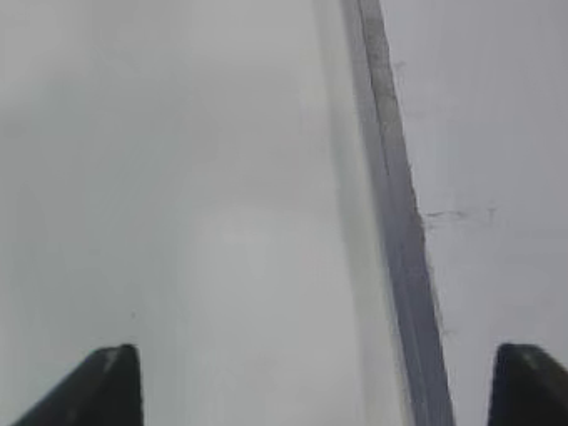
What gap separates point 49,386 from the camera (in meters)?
0.351

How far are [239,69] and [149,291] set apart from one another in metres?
0.120

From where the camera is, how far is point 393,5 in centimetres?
40.9

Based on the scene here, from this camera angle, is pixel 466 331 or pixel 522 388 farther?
pixel 466 331

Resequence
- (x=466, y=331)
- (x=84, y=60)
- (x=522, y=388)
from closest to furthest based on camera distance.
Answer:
(x=522, y=388) → (x=466, y=331) → (x=84, y=60)

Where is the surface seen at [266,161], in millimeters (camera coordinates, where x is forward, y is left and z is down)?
(385, 8, -24)

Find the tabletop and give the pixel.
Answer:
(47, 114)

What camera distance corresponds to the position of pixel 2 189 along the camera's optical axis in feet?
1.271

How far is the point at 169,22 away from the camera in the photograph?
419 millimetres

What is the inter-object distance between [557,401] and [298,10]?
344mm

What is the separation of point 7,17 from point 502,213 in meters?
0.267

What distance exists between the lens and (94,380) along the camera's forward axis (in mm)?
105

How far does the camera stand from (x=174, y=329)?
357 mm

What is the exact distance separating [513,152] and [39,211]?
0.720ft

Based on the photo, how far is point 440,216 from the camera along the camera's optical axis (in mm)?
364

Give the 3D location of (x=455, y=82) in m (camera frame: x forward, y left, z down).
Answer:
(0.389, -0.082, -0.062)

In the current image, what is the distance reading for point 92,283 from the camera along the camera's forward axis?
14.45 inches

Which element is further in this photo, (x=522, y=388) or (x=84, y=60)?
(x=84, y=60)
